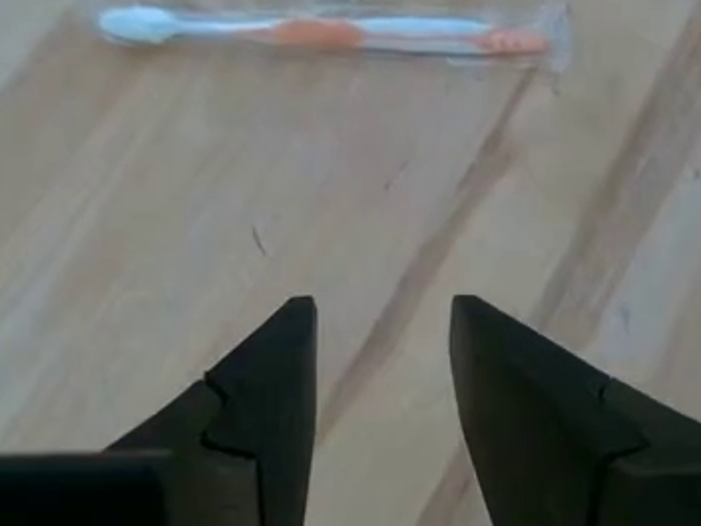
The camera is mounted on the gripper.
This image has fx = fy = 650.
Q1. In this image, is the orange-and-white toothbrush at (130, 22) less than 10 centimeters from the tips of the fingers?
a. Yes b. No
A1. b

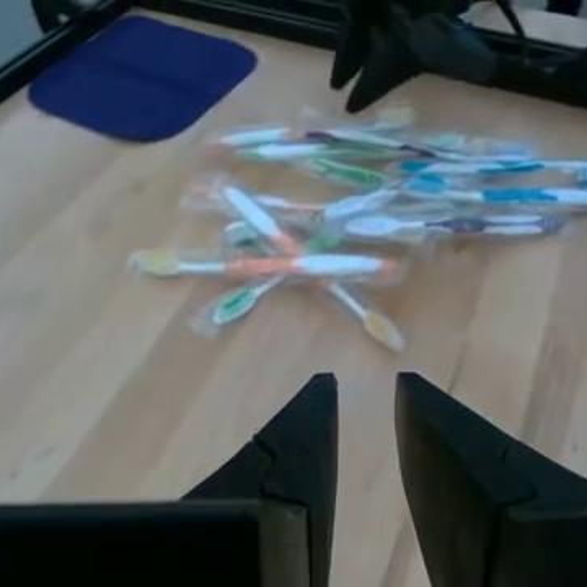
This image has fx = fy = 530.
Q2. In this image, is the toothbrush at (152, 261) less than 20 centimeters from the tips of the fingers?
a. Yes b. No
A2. b

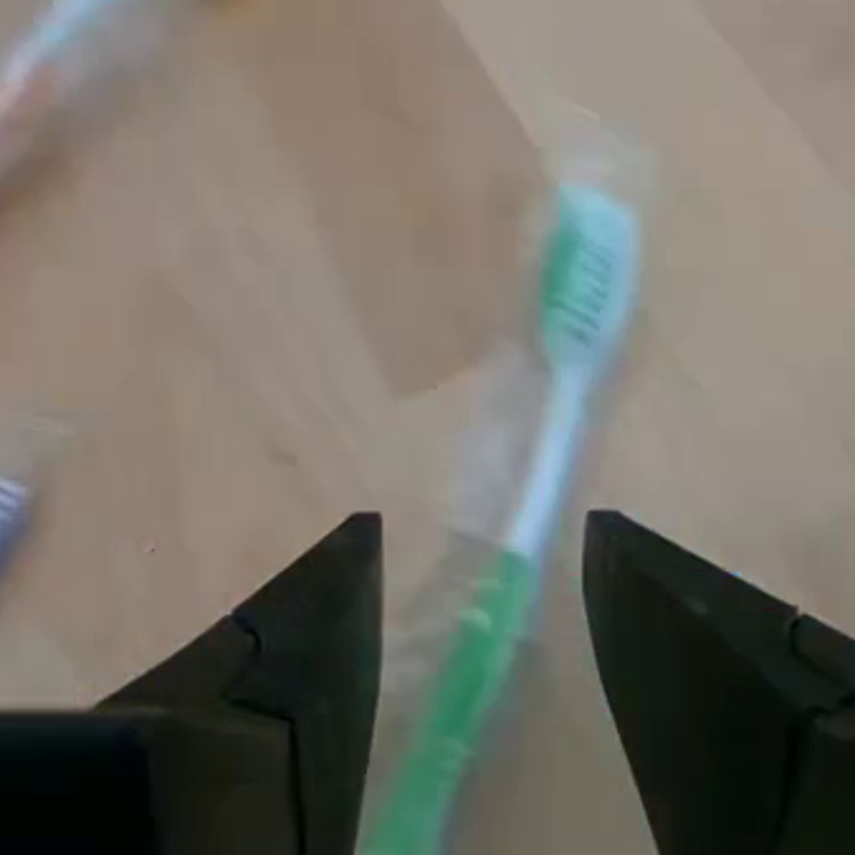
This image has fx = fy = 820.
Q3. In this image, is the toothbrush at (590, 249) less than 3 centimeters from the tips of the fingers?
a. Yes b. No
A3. b

